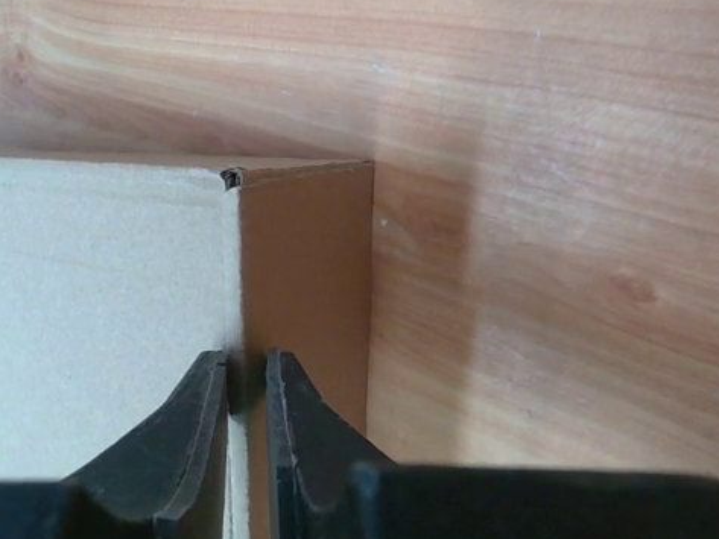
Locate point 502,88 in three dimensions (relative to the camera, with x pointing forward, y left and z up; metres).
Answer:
(0.160, -0.032, 0.042)

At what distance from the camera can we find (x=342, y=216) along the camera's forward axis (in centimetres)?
17.2

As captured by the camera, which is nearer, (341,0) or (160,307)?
(160,307)

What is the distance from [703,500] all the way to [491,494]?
0.43 inches

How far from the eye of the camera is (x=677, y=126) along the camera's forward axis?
141mm

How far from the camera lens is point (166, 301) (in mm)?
151

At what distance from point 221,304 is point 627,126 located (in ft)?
0.304

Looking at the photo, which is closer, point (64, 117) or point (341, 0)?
point (341, 0)

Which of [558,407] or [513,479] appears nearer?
[513,479]

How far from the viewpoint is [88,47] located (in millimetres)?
254

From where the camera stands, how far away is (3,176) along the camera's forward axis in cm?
17.5

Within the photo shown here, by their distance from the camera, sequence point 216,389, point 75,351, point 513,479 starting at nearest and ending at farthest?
point 513,479 → point 216,389 → point 75,351

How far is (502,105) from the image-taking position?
0.526 feet

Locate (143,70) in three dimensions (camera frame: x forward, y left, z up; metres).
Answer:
(0.236, 0.081, 0.075)

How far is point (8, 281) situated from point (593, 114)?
16.2 centimetres

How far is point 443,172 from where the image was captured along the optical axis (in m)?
0.172

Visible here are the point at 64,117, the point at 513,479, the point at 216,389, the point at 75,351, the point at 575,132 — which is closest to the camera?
the point at 513,479

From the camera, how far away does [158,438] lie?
8.8 centimetres

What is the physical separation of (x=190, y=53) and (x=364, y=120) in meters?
0.076

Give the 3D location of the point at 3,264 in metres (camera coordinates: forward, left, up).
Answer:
(0.182, 0.107, 0.002)

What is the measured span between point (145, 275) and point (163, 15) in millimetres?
116

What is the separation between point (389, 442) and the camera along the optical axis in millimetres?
199
